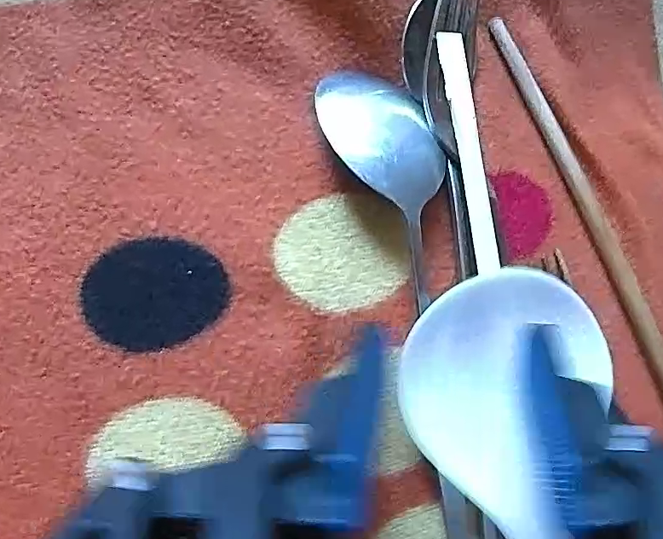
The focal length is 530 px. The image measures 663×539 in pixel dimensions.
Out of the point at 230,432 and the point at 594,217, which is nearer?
the point at 230,432

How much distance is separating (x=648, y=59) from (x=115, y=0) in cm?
21.3

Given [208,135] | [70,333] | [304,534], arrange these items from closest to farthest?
[304,534] → [70,333] → [208,135]

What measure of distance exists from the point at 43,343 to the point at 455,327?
0.319 ft

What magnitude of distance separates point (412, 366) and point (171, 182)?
7.4 cm

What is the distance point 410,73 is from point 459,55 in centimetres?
1.6

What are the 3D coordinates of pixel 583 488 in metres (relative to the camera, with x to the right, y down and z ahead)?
(0.038, 0.036, 0.071)

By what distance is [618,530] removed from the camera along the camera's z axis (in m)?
0.07

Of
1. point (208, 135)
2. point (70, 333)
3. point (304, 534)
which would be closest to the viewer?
point (304, 534)

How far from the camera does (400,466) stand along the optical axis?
12.3 centimetres

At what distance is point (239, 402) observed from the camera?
119mm

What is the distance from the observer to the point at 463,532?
0.12 meters

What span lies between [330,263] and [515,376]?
0.05 m

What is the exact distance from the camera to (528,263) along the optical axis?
147 millimetres

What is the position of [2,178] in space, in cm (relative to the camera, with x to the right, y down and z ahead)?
(-8.8, -2.0, 11.8)

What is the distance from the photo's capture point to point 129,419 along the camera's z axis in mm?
112

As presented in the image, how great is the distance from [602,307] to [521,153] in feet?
0.18

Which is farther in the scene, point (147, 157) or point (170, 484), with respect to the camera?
point (147, 157)

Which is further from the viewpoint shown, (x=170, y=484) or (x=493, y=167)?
(x=493, y=167)

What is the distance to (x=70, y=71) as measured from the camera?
0.416 feet

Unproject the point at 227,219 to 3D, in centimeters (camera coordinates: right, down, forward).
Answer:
(-2.6, -1.2, 13.1)

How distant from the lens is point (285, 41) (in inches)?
5.70

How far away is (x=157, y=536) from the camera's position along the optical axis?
7.5 centimetres
